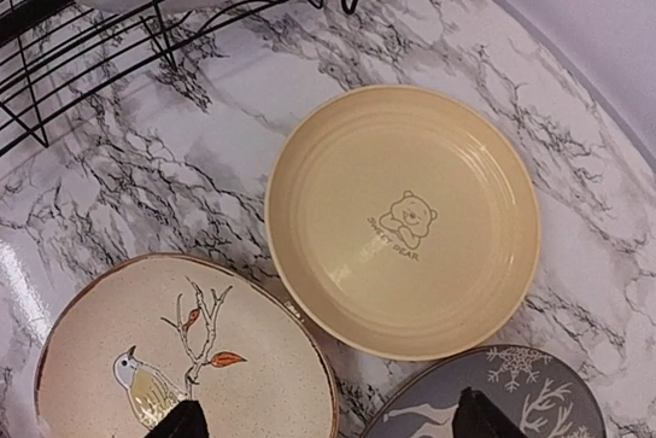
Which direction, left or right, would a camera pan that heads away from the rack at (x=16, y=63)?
right
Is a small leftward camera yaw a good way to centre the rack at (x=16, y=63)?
yes
